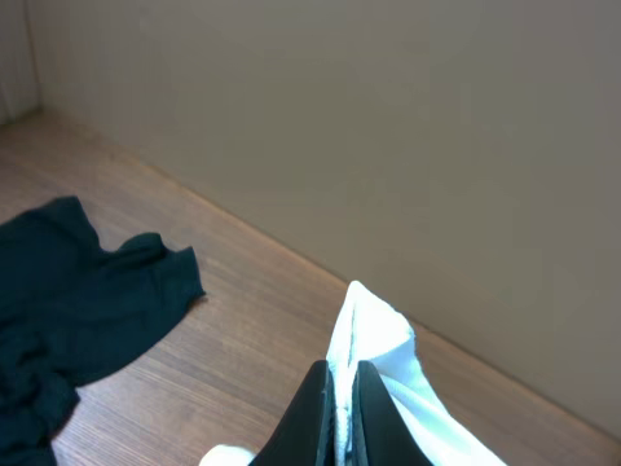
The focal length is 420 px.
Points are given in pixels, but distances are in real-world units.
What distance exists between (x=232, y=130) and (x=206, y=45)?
109 mm

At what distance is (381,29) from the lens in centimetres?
40.6

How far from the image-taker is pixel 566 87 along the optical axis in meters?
0.363

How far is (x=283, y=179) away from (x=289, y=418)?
0.538m

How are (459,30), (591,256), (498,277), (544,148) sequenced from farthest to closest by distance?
(498,277) → (591,256) → (544,148) → (459,30)

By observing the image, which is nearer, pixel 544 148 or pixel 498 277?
pixel 544 148

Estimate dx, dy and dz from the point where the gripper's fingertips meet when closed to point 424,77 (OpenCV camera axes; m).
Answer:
(0.108, -0.192, 0.321)

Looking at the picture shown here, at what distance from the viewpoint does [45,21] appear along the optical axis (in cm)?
59.9

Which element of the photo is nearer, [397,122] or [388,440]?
[388,440]

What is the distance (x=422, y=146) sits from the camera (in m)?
0.467

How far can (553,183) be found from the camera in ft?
1.391

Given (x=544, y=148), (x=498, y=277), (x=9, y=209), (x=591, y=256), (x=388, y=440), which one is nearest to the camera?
(x=388, y=440)

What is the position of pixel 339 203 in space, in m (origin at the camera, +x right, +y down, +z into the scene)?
(0.041, -0.040, 0.579)

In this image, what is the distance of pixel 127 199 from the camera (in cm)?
65.7

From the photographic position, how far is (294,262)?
0.682 metres

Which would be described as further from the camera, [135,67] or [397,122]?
[135,67]

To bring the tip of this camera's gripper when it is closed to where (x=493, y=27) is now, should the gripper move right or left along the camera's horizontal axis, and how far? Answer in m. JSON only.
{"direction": "right", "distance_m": 0.156}

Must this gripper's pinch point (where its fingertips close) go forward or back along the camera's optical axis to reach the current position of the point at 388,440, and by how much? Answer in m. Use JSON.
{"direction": "back", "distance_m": 0.035}

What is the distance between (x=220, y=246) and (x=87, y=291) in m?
0.187

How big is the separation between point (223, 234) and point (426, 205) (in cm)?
32.4

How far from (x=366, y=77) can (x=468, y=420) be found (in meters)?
0.501

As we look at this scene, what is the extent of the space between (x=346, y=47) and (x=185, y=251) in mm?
348

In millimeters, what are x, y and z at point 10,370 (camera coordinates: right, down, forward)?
(-306, 141, 455)

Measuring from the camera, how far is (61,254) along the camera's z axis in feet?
1.837

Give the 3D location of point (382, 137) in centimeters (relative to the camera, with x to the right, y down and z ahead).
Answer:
(8.4, -11.0, 48.2)

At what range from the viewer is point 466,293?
585mm

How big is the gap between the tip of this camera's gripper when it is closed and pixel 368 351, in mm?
9
